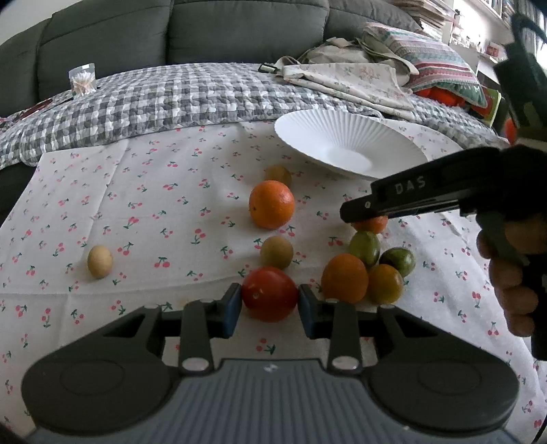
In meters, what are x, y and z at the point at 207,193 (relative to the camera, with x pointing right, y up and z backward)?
(-0.068, 0.039, -0.265)

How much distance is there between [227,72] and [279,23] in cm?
42.3

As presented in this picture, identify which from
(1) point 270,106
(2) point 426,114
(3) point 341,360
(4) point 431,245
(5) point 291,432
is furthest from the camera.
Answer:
(2) point 426,114

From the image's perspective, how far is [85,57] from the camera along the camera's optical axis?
581 mm

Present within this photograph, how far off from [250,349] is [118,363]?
109mm

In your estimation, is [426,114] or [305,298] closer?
[305,298]

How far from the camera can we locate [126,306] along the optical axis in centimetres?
16.5

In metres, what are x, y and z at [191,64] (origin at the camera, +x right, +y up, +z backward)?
(-0.256, 0.536, -0.674)

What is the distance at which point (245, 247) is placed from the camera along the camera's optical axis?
0.21m

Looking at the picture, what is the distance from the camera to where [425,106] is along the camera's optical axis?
1.706 feet

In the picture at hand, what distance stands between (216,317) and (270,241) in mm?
100

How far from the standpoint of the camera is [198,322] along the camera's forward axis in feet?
0.27

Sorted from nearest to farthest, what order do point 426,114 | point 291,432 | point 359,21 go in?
point 291,432 → point 426,114 → point 359,21

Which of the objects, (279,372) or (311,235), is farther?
(311,235)

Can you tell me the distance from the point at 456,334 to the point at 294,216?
189mm

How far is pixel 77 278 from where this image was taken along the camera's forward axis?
17.4cm

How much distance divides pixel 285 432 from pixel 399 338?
0.152ft

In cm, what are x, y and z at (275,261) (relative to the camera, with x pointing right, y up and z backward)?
(0.4, -2.4, -18.9)

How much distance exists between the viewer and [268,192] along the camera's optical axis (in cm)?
21.5

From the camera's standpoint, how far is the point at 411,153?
12.40 inches

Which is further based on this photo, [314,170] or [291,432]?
[314,170]

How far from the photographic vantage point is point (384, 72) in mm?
530

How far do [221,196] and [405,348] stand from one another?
0.23 m
